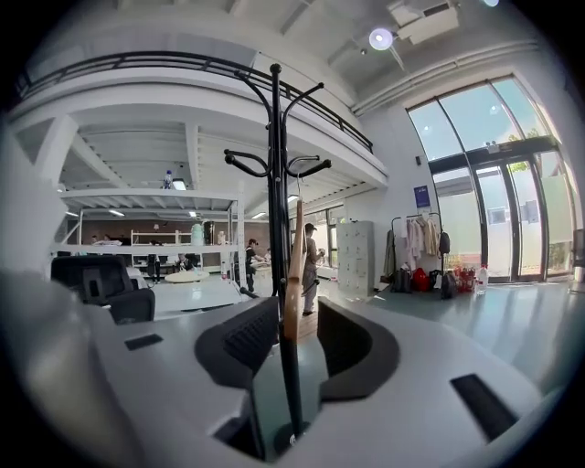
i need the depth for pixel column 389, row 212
2.82 meters
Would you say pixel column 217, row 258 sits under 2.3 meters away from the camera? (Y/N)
N
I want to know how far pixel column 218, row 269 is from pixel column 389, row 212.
6.29 meters
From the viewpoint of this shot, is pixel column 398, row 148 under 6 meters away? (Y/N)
Y
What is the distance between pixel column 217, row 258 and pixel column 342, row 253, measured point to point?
4.92 meters
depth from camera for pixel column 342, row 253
3.57 meters
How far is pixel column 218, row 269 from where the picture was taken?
5.32 meters
